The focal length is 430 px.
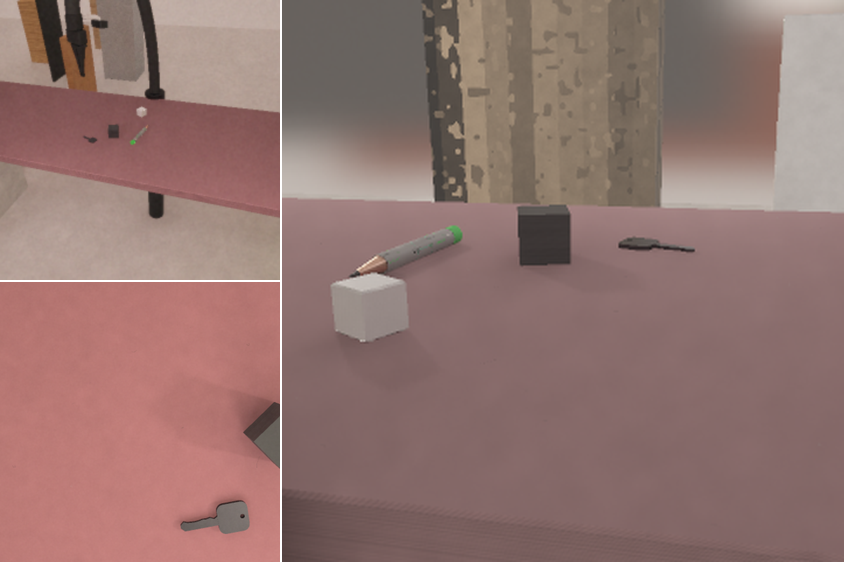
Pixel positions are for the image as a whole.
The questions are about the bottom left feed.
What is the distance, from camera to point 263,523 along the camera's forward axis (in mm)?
369

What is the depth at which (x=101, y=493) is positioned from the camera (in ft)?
1.203

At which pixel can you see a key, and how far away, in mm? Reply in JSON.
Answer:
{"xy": [224, 519], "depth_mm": 365}

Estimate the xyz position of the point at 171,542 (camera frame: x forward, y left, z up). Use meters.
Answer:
(0.373, -0.028, -0.104)

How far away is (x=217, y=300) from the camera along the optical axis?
1.113ft

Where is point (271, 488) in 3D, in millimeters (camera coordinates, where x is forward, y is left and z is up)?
(364, -113, -57)

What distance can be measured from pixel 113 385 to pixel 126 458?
62 millimetres

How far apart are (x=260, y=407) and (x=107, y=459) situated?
135mm

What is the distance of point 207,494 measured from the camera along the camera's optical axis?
36.6cm

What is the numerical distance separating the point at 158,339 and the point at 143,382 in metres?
0.037

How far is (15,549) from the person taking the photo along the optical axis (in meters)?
0.375

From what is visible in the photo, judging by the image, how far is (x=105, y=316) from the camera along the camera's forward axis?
1.123 ft

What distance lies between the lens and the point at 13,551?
37.6 cm

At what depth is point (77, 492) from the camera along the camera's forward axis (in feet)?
1.203
